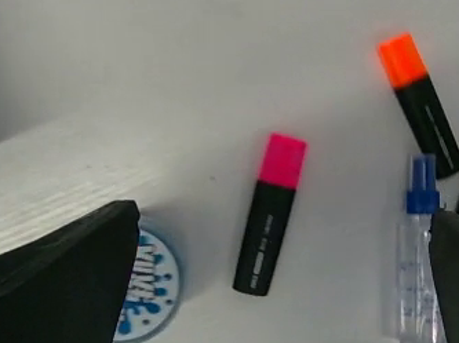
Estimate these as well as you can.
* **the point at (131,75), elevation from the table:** 0.0 centimetres.
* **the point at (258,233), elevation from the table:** 1.5 centimetres.
